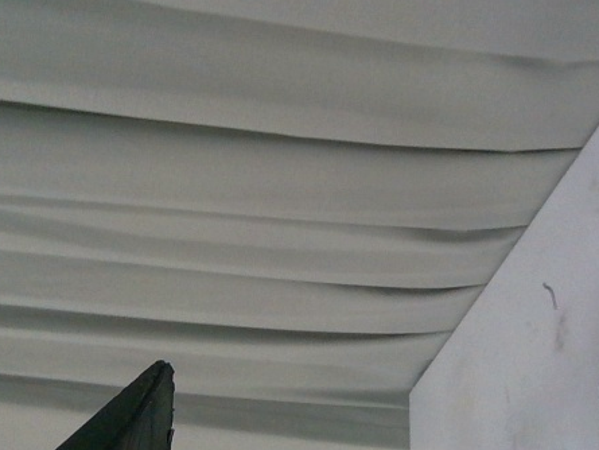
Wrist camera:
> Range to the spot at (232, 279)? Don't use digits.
Fifty-nine centimetres
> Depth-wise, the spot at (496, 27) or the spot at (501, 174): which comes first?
The spot at (496, 27)
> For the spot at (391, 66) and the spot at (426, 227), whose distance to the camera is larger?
The spot at (426, 227)
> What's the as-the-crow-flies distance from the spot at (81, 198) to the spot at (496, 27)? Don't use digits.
Thirty-five centimetres
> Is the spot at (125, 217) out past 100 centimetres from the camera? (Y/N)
N
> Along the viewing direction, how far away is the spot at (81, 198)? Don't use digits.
Forty-six centimetres
